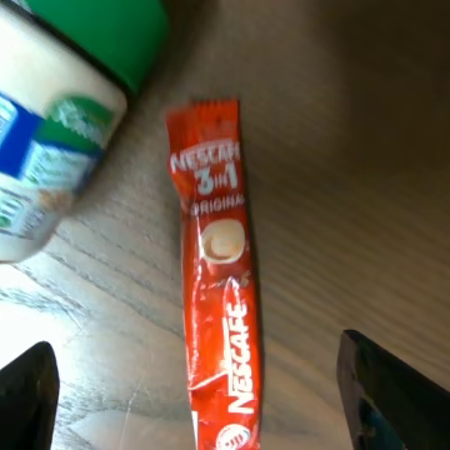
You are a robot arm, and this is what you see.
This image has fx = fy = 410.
Input: Under the convention that brightness falls off with distance from the lens in a depth image, which object shows up more dimly, the jar lid at [118, 29] or the narrow red stick packet at [206, 166]?
Output: the narrow red stick packet
Input: Within the frame, could more equal-width items be lined up side by side to the right of the jar lid at [118, 29] than to its left?
Output: yes
Input: Sweeping your gaze from the left side of the picture, which of the jar lid at [118, 29] or the narrow red stick packet at [206, 166] would you notice earlier?
Output: the jar lid
